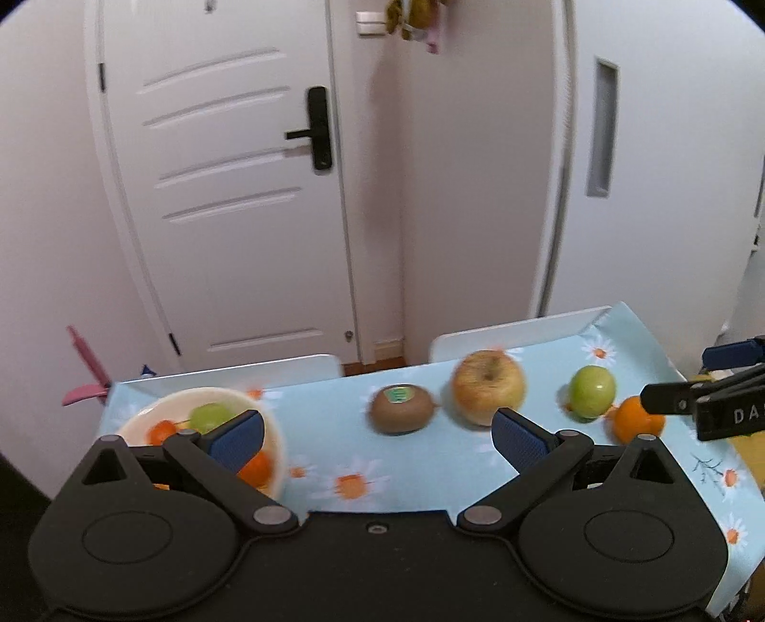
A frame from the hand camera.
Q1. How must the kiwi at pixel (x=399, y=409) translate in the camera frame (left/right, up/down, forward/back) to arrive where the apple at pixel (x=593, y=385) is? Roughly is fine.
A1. right 0.19 meters, up 0.02 meters, back 0.01 meters

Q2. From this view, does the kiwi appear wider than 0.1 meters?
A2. no

